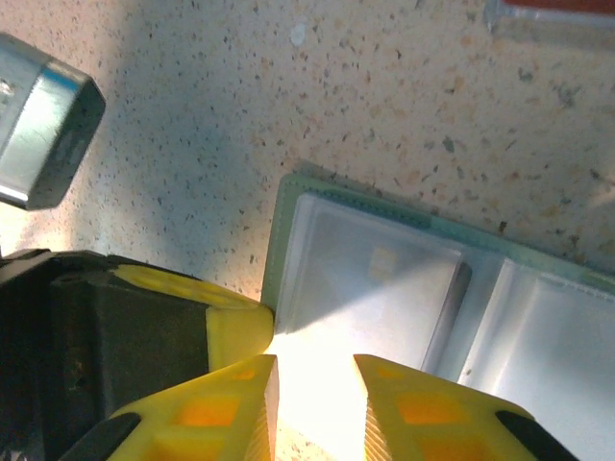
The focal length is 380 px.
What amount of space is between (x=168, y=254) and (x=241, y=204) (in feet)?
0.218

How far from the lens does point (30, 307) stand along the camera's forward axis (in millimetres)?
107

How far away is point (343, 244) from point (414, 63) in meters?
0.063

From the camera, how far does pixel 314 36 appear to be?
0.138 m

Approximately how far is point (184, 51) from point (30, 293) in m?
0.130

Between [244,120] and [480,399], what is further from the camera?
[244,120]

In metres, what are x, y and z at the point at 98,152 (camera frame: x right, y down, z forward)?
(-0.135, -0.053, 0.240)

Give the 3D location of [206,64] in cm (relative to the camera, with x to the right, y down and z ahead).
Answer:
(-4.7, -7.8, 17.3)

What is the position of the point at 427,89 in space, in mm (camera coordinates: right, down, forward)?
(37, -45, 117)

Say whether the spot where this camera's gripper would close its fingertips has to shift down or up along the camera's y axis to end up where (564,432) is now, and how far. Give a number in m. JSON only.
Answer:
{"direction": "down", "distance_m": 0.019}

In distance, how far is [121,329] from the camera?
0.370ft

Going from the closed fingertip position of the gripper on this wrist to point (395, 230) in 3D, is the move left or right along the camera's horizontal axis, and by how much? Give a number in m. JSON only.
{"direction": "right", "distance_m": 0.026}

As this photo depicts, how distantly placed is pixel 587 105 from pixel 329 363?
0.113 meters

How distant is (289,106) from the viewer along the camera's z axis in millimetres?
149

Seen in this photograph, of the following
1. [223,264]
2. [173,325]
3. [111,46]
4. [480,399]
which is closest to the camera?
[480,399]

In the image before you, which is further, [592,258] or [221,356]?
[221,356]

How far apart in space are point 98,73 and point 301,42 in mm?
154

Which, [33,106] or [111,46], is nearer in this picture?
[33,106]

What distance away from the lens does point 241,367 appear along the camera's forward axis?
0.271ft

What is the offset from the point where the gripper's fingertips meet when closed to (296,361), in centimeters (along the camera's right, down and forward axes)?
(-0.6, 1.7, 5.9)

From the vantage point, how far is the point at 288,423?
16.9 cm

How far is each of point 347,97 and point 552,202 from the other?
0.241 feet

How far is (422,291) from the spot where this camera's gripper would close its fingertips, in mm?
45

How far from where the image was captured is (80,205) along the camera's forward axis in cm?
26.4

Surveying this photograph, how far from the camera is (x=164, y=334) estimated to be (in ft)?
0.386

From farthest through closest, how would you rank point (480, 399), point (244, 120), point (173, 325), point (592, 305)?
point (244, 120) > point (173, 325) > point (592, 305) > point (480, 399)

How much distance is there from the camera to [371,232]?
12.4cm
